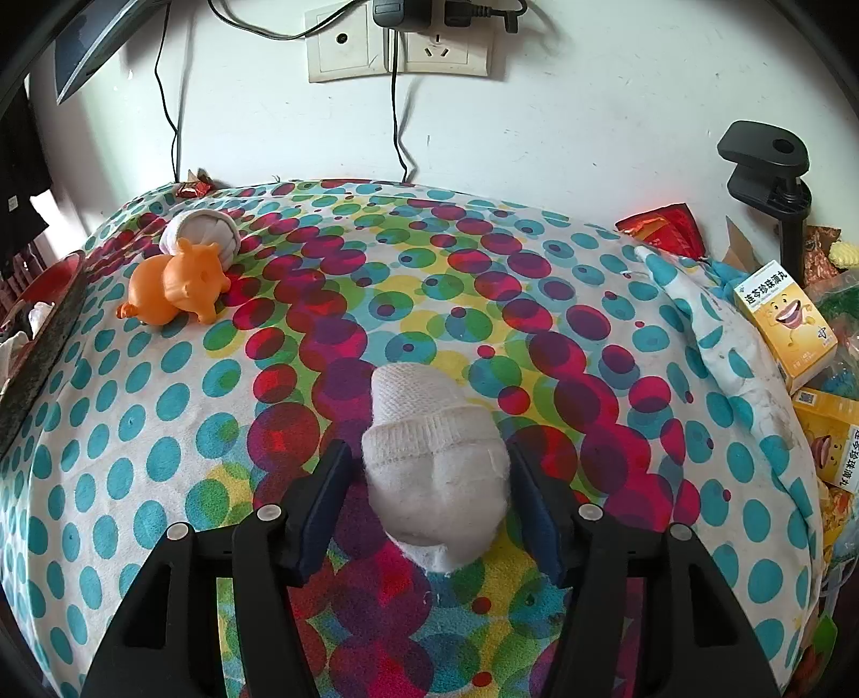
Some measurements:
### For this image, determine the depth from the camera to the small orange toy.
5.8 inches.

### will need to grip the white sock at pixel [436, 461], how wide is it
1.7 inches.

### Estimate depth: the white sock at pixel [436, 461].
3.6 inches.

